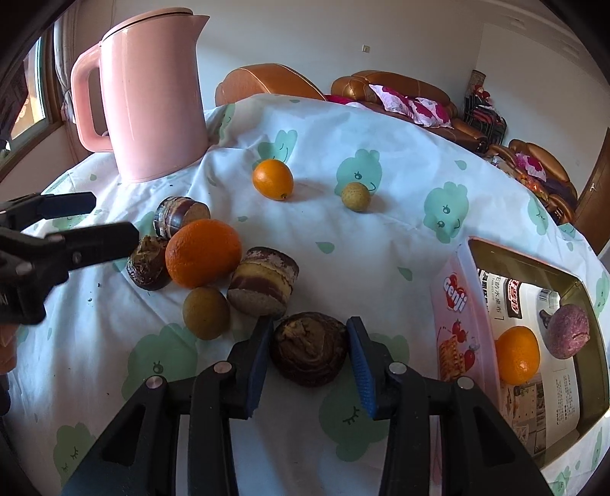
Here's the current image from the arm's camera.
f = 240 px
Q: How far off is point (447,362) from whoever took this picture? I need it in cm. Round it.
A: around 11 centimeters
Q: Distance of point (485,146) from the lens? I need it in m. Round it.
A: around 2.33 meters
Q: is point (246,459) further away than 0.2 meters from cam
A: no
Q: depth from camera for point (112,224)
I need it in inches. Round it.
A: around 3 inches
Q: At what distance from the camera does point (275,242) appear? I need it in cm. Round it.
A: around 17 centimeters
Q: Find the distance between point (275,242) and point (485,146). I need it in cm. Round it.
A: around 376 centimeters
